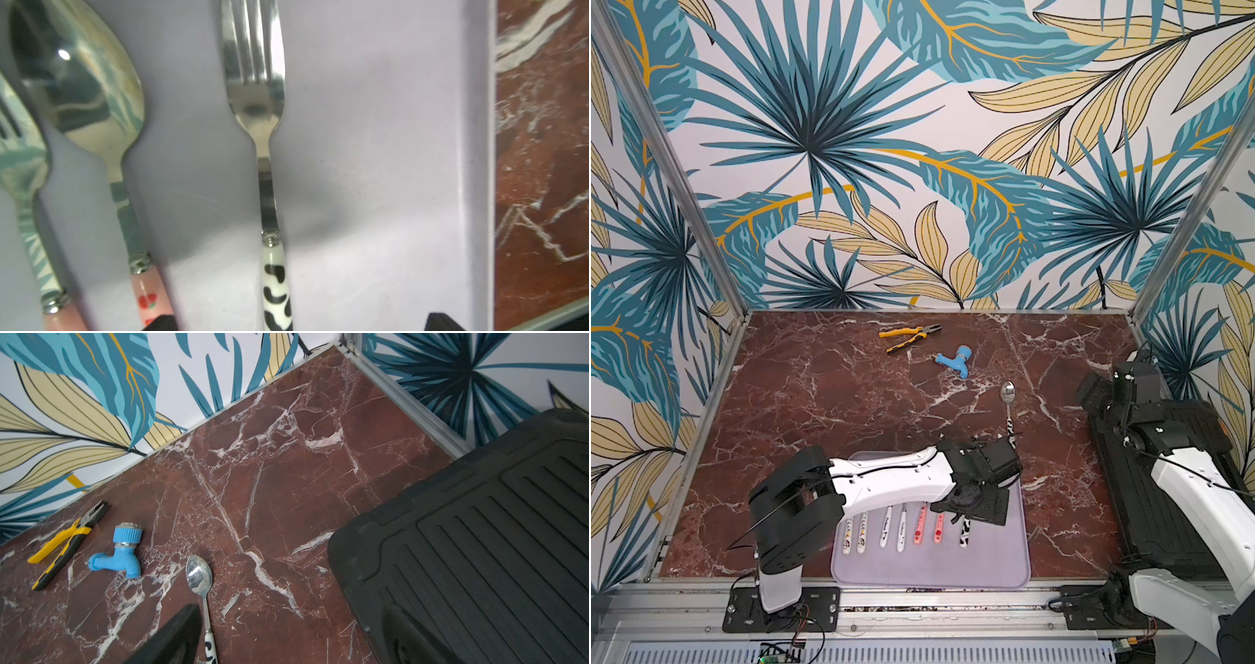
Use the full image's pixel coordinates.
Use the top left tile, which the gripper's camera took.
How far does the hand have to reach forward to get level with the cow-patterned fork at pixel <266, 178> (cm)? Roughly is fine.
Around 4 cm.
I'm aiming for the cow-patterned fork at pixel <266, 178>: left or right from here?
Left.
